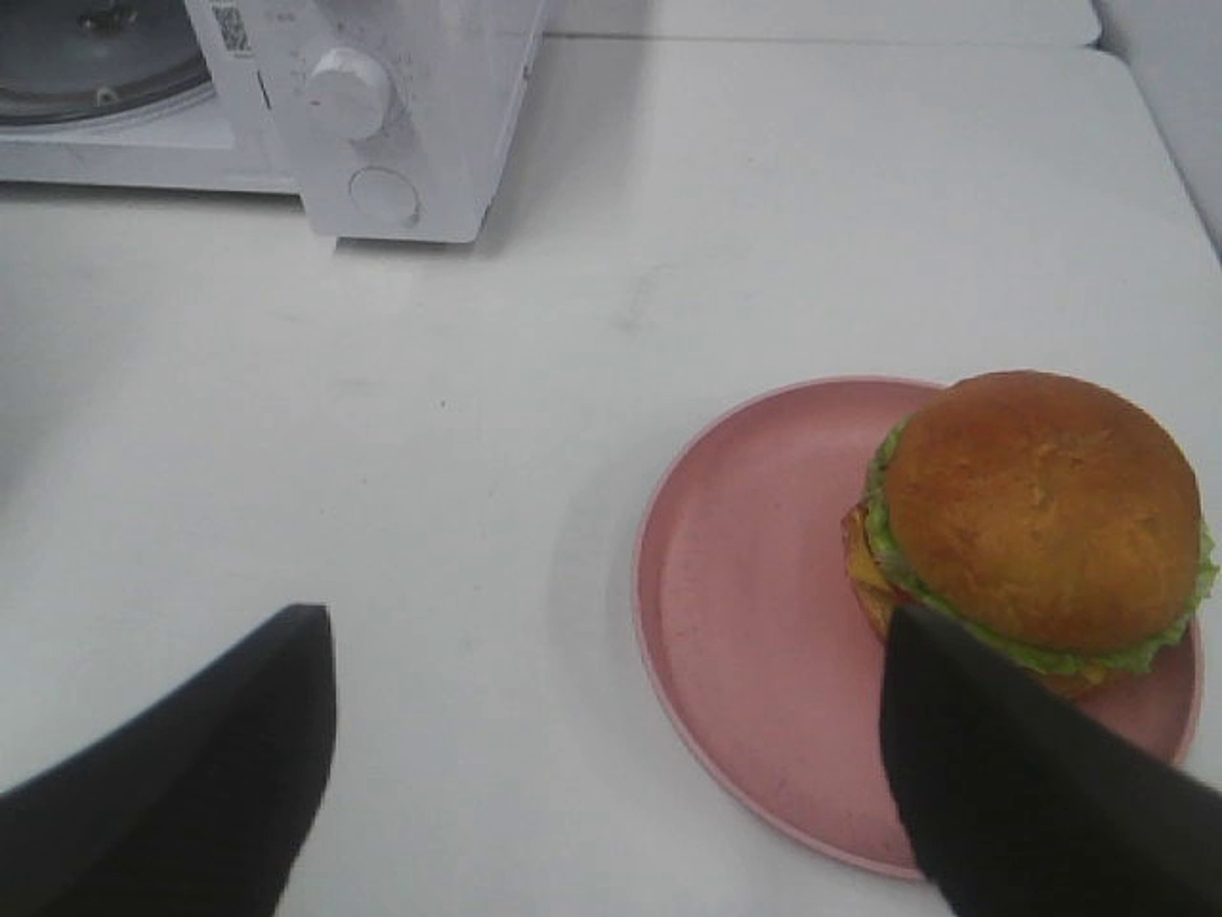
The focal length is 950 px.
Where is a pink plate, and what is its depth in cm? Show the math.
Pixel: (760, 650)
Endpoints: (636, 620), (869, 627)
Size in pixels = sqrt((869 - 636)^2 + (627 - 620)^2) = 233 px
True size ≈ 9.3 cm
Distance from the camera = focal length * true size / size in pixels = 950 * 9.3 / 233 = 37.9 cm
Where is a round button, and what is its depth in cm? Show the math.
Pixel: (350, 90)
Endpoints: (326, 129), (373, 59)
Size in pixels = sqrt((373 - 326)^2 + (129 - 59)^2) = 84 px
True size ≈ 4.0 cm
Distance from the camera = focal length * true size / size in pixels = 950 * 4.0 / 84 = 45.2 cm
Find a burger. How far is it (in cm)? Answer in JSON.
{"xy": [1028, 507], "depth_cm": 28.8}
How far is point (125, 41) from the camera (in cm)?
58.2
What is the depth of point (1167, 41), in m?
0.60
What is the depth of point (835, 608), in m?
0.38
